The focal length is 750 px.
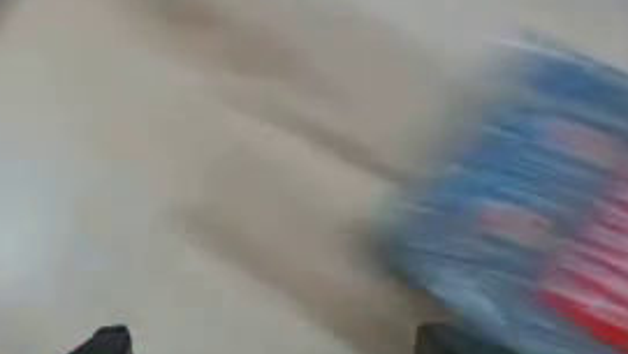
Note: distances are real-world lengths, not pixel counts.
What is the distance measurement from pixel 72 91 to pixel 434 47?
120 millimetres

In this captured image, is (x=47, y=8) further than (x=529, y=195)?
Yes

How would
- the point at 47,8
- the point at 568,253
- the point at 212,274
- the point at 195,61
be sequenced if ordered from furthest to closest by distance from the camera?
the point at 47,8
the point at 195,61
the point at 212,274
the point at 568,253

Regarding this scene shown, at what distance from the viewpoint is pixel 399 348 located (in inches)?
7.85

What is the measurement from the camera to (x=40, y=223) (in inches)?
9.42

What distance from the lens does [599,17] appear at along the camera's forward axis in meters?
0.22

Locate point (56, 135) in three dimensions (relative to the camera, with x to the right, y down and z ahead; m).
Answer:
(-0.088, -0.014, 0.250)

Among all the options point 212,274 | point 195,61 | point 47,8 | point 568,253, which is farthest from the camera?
point 47,8

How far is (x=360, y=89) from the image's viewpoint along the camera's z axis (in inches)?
9.03

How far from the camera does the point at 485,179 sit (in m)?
0.16

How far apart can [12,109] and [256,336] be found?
12.4 centimetres

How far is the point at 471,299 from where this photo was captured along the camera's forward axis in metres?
0.16

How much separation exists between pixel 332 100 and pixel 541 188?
84 millimetres

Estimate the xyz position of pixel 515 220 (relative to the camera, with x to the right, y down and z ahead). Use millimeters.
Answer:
(40, 9, 160)

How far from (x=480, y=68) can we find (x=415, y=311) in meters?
0.07

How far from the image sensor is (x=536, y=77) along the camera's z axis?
0.17 meters

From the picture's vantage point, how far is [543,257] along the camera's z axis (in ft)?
0.51

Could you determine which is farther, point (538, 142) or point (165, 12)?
point (165, 12)

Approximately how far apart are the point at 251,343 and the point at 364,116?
0.07 metres

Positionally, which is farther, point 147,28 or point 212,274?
point 147,28

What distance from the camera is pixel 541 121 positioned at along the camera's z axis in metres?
0.17

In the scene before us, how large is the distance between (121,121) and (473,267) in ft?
0.44

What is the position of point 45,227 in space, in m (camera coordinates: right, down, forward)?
(-0.088, 0.016, 0.239)
